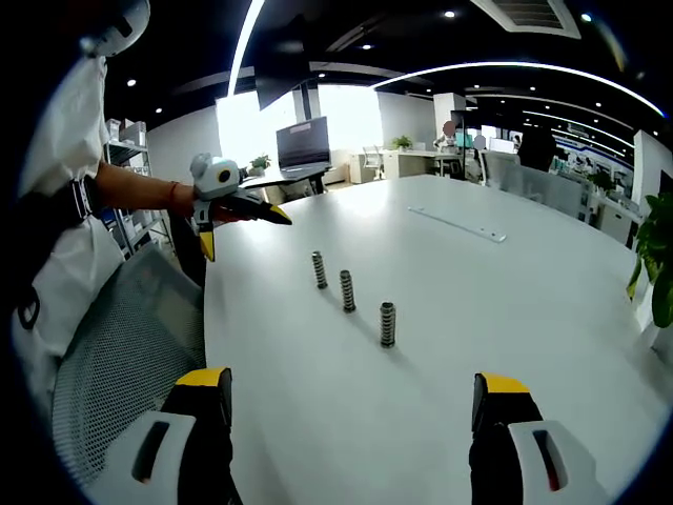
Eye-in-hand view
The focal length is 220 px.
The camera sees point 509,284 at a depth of 0.290 meters.
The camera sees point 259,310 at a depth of 0.309 meters.
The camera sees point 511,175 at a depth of 0.786 meters.
